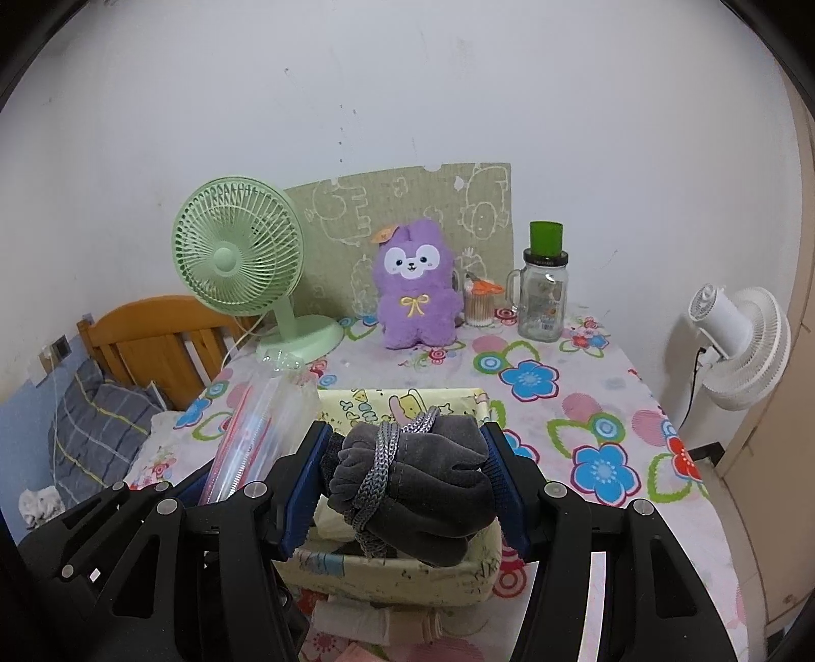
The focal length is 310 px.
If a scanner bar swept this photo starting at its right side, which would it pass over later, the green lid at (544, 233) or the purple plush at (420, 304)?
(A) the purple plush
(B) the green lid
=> A
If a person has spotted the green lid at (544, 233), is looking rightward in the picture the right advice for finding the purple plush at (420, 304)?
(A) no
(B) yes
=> A
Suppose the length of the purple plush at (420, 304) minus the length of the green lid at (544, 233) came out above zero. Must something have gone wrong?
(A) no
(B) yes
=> A
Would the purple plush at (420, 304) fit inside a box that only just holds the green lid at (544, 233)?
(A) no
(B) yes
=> A
